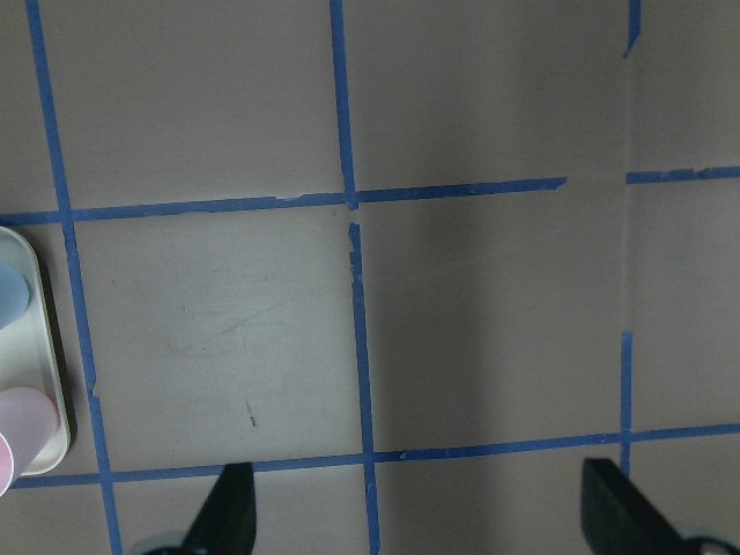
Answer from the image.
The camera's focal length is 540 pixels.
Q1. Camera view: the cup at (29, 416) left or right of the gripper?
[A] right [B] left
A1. B

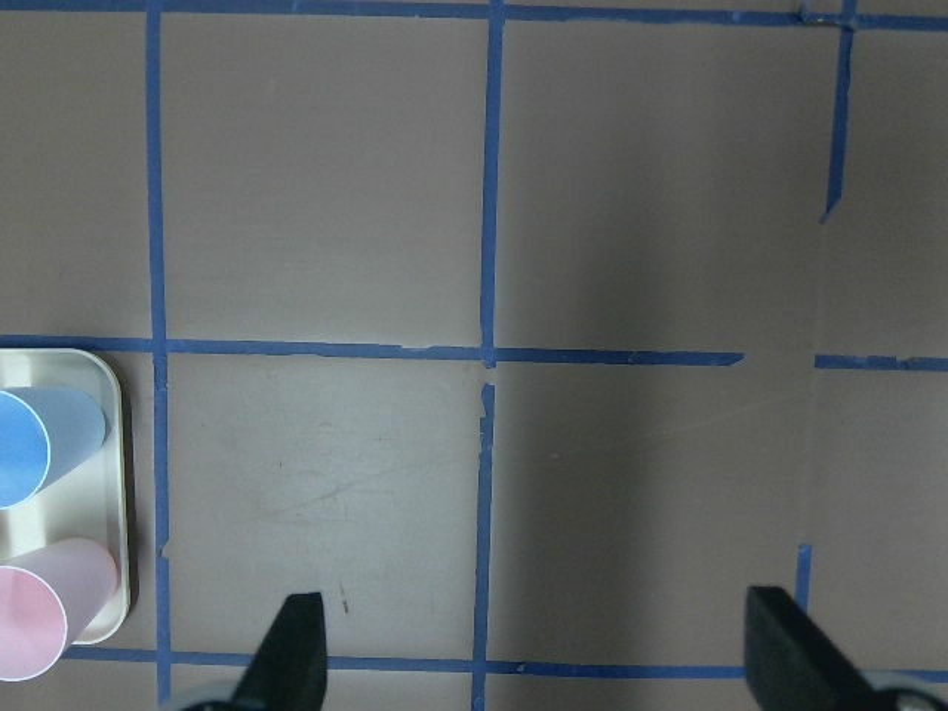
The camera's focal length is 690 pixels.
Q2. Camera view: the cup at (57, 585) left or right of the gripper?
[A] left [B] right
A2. A

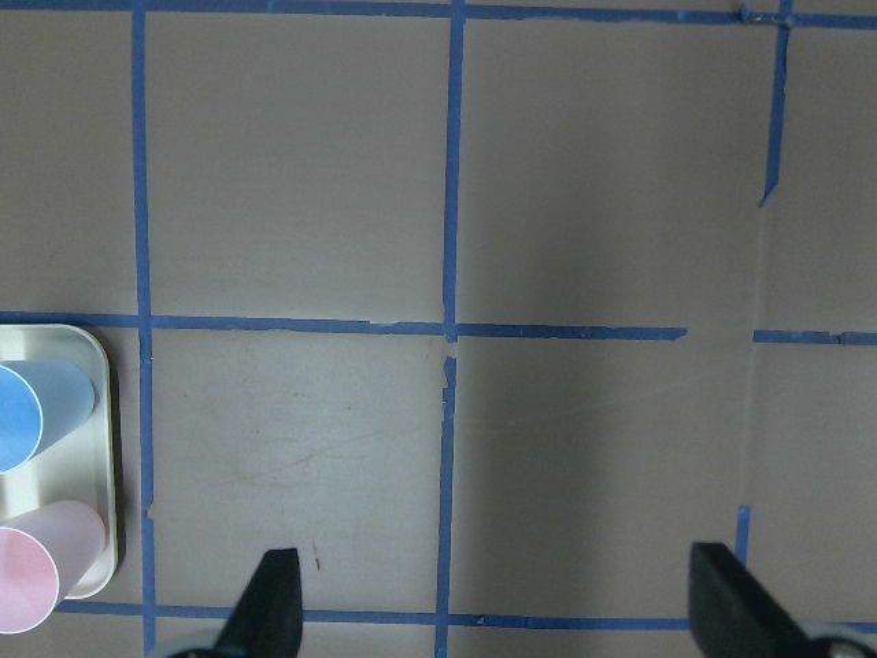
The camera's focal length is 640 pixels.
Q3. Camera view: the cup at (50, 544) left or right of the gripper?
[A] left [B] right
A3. A

